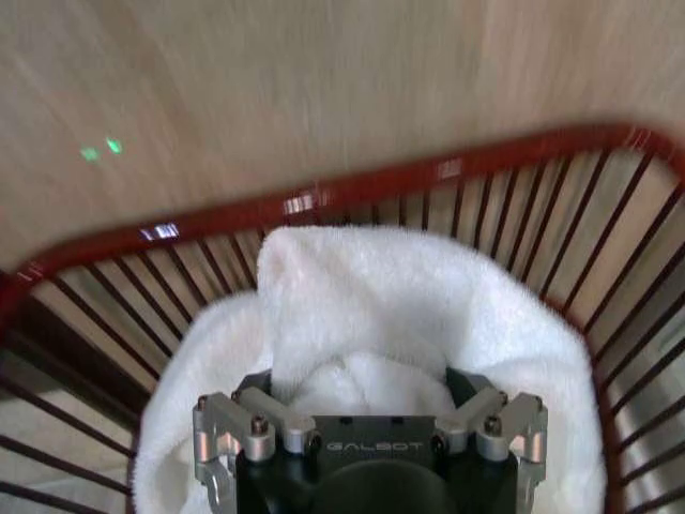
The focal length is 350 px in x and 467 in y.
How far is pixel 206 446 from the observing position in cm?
14.6

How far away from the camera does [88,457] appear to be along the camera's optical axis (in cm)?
25.6

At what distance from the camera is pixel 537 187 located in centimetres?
22.0

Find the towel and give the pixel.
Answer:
(374, 312)

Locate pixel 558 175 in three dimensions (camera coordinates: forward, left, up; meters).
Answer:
(0.218, -0.134, 0.041)

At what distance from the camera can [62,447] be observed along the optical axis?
242 millimetres

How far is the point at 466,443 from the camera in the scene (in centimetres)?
12.8

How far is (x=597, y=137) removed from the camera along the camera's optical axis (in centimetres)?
20.1

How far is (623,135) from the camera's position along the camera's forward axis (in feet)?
0.663

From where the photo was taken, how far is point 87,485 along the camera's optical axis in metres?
0.243

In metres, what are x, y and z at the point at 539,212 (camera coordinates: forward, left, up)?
(0.237, -0.134, 0.025)
